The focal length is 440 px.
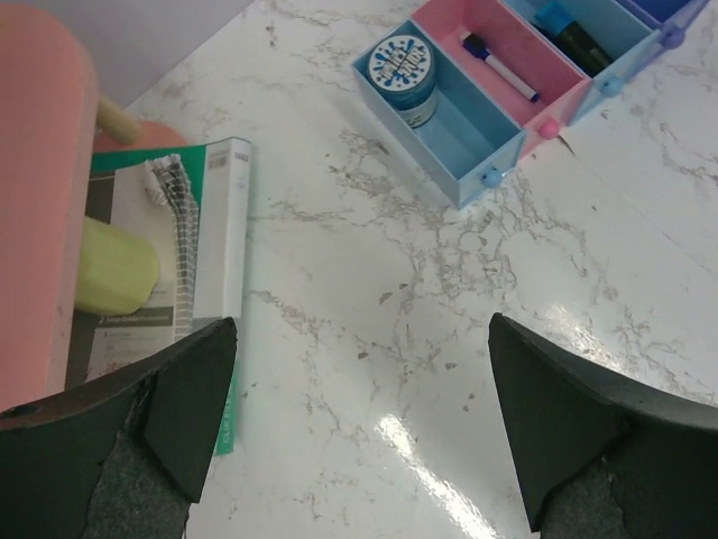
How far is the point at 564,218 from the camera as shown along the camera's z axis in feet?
1.42

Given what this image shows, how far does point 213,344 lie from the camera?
126 millimetres

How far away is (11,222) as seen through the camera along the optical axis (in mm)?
291

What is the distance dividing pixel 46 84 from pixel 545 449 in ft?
1.26

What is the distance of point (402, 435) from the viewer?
413 mm

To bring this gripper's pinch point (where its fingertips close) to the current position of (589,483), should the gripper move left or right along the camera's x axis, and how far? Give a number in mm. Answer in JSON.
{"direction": "right", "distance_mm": 44}

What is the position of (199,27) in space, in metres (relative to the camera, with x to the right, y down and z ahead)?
(-0.200, -0.293, 0.524)

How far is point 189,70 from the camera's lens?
21.16 inches

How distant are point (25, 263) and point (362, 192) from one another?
0.30m

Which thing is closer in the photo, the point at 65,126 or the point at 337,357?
the point at 65,126

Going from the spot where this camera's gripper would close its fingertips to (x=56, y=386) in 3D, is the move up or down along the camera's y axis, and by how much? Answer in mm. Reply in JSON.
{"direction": "down", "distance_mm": 54}

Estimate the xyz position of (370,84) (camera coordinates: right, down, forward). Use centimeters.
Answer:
(0.5, -17.6, 41.6)

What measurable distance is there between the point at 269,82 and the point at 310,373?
13.32 inches

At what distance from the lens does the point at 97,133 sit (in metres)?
0.49

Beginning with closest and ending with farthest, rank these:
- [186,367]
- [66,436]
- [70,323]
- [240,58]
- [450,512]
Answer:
[66,436] < [186,367] < [70,323] < [450,512] < [240,58]

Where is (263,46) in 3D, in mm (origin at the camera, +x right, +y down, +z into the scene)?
(-124, -272, 529)

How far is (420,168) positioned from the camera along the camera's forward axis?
0.47 m

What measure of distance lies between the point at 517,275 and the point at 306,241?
0.22 m

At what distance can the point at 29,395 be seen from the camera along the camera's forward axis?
0.26m

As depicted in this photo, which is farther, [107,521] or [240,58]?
[240,58]

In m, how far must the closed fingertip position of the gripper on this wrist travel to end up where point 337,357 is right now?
0.30

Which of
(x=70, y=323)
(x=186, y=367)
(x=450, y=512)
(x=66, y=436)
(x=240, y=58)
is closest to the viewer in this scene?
(x=66, y=436)

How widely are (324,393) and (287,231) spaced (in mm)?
173

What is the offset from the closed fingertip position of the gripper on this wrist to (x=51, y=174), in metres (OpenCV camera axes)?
(-0.211, -0.084, 0.146)

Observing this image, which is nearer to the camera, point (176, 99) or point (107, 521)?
point (107, 521)

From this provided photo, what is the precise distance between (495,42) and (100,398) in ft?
1.62

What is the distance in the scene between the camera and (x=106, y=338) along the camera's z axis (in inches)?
16.70
